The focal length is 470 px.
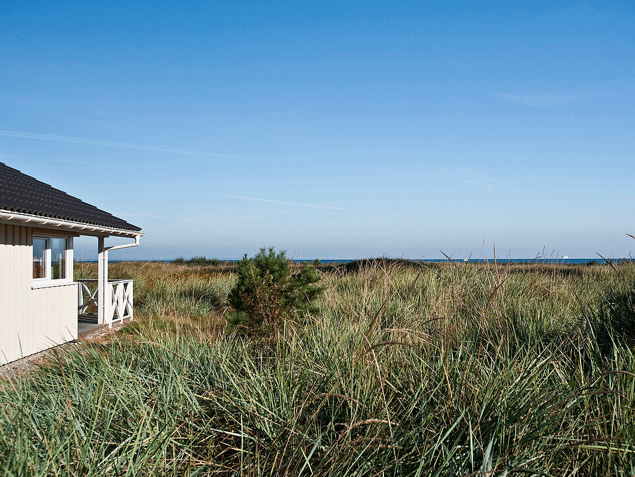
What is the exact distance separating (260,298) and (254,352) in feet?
6.13

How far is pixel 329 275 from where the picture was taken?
9519 millimetres

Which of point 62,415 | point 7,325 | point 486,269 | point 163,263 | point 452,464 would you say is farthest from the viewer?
point 163,263

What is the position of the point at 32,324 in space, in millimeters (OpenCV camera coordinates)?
(-5039, 1517, 8281)

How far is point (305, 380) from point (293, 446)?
0.61 metres

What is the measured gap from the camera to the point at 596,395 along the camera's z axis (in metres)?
2.56

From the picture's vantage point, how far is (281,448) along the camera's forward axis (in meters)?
2.50

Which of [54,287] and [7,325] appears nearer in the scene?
[7,325]

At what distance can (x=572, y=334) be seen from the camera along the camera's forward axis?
4.15 metres

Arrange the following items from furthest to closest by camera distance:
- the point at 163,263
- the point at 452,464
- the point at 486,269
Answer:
the point at 163,263
the point at 486,269
the point at 452,464

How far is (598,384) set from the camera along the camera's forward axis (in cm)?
266

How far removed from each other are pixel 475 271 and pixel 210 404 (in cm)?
574

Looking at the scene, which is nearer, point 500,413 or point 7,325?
point 500,413

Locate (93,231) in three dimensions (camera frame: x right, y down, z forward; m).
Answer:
(-4.80, -0.15, 10.04)

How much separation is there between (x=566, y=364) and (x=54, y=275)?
31.0 ft

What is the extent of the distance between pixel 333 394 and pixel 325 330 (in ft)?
4.01

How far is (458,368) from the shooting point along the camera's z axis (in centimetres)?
279

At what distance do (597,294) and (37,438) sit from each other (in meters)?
6.89

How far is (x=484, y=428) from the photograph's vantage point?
7.85 feet

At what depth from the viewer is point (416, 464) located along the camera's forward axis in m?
2.38

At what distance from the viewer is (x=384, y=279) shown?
5.95 meters

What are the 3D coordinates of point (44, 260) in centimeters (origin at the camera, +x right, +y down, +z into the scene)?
(-524, 42, 900)

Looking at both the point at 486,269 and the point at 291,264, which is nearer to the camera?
the point at 486,269
